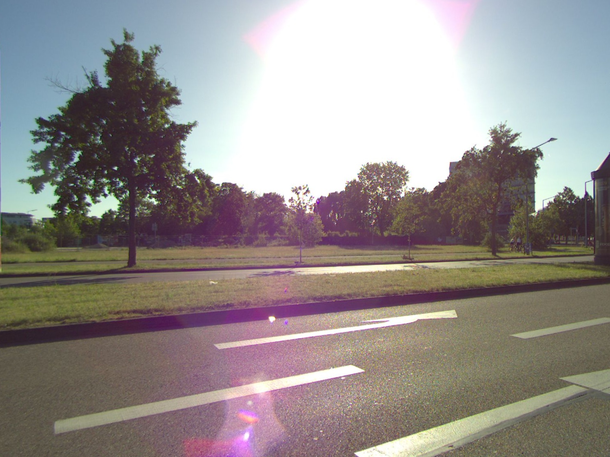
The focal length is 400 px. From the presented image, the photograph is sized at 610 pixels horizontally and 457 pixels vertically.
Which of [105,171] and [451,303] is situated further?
[105,171]

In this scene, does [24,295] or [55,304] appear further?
[24,295]

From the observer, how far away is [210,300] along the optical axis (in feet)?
23.7

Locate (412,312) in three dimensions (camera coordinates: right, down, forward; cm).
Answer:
(201, 150, 747)

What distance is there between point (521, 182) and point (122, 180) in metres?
32.1

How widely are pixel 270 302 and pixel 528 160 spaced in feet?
111

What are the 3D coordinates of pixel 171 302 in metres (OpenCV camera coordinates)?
(-2.31, 1.23, 6.91)

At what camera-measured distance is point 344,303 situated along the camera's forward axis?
810cm

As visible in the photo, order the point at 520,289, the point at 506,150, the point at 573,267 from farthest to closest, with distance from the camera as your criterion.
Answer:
the point at 506,150, the point at 573,267, the point at 520,289

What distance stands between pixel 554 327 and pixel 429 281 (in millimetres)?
3761

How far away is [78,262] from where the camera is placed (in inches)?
842

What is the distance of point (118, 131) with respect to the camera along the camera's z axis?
18.3m

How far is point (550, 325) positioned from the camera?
6.57 m

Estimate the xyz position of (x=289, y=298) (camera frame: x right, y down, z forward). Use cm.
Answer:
(-30, 130, 777)

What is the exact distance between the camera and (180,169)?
20.3 meters

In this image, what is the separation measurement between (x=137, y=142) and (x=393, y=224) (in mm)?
18193

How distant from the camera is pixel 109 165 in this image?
67.2 ft

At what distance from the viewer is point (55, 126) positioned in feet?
63.9

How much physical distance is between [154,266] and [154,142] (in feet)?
18.8

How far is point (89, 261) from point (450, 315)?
68.7 ft

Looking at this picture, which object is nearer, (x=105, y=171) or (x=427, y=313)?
(x=427, y=313)

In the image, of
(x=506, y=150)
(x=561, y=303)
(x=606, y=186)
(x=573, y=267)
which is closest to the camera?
(x=561, y=303)

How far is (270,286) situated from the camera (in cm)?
881
